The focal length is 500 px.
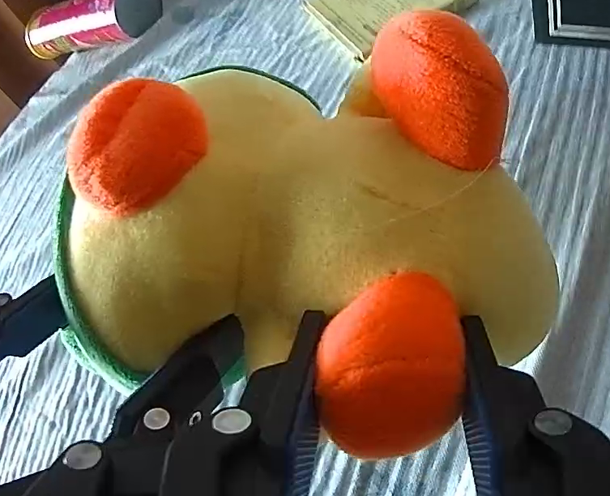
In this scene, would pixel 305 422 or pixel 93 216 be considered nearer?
pixel 305 422

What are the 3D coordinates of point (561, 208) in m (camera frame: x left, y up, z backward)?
(-0.124, 0.018, -0.218)

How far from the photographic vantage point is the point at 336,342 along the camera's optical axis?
99 mm

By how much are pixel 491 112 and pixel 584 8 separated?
19.4 cm

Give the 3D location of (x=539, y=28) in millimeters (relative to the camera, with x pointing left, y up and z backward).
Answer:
(-140, 133, -257)

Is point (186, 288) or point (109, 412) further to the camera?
point (109, 412)

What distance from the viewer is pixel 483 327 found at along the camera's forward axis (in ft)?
0.353

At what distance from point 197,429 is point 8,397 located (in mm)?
326

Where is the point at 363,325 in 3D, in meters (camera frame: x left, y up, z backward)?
(-0.011, -0.015, -0.098)

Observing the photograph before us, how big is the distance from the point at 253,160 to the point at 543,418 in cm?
9.8

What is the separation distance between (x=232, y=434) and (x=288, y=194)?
0.221 feet

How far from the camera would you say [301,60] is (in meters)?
0.345

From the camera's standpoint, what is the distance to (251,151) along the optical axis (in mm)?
137

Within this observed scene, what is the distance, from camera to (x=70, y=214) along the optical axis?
14.7 cm

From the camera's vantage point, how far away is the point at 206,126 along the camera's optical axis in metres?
0.137

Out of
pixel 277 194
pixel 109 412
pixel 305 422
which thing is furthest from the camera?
pixel 109 412

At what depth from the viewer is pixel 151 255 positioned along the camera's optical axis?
0.132 m

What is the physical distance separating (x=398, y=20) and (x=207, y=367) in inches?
3.97

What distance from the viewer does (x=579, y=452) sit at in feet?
0.214

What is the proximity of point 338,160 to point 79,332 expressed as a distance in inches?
3.64

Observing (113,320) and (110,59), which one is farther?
(110,59)

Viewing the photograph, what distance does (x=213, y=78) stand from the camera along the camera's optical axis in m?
0.153

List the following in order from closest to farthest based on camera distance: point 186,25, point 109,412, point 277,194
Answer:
point 277,194, point 109,412, point 186,25
